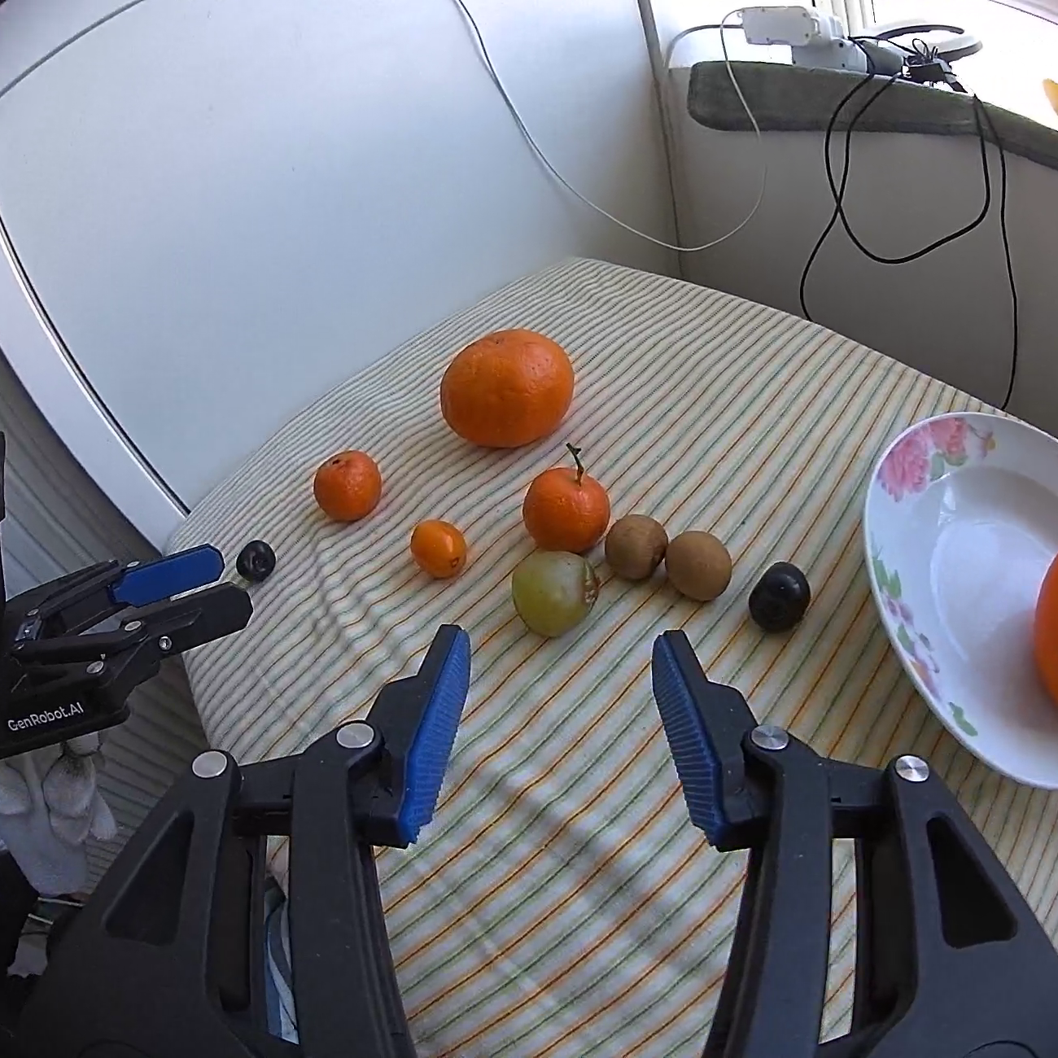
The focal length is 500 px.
Is the horizontal gap from the flowered plate at (970, 504) to the left edge bigger than half the image width?
Yes
If a hook dragged the flowered plate at (970, 504) horizontally until it reached the nearer side edge of the picture, would it move right or left?
Right
